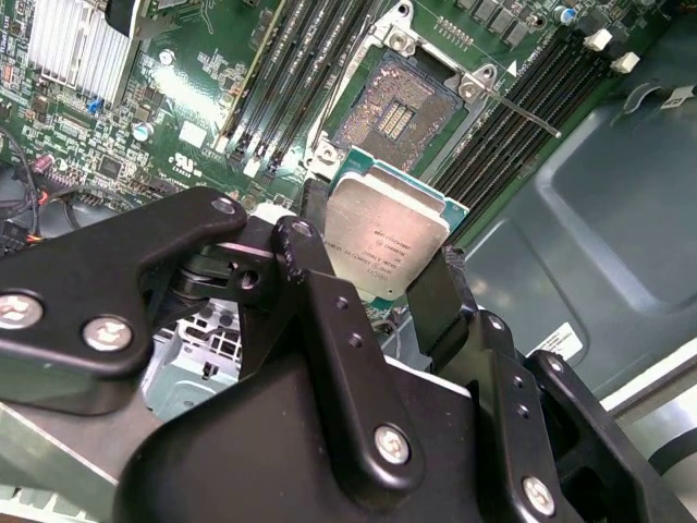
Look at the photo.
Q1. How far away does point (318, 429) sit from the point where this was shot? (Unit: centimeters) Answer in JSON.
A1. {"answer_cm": 6.7}

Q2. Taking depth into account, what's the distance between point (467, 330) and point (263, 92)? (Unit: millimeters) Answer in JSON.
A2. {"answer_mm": 176}

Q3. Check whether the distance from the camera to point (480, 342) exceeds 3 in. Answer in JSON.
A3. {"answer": true}

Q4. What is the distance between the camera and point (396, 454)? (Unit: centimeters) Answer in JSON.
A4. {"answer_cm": 6.1}

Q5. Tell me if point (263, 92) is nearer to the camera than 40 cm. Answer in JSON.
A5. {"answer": true}

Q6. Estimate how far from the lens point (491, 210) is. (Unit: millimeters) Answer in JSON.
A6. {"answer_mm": 276}

